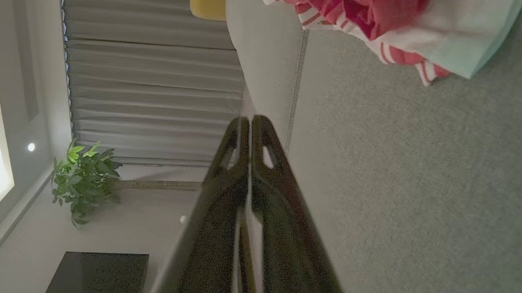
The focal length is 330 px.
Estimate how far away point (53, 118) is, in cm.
384.7
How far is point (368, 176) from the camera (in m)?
0.218
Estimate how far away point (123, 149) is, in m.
4.110
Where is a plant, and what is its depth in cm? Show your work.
Location: (83, 173)
Edges: (59, 203), (112, 154)
Span in the image = √((112 - 59)² + (203 - 154)²) = 72 px
True span ≈ 68.6 cm
Depth = focal length · true span / span in the image = 330 · 68.6 / 72 = 314.4 cm
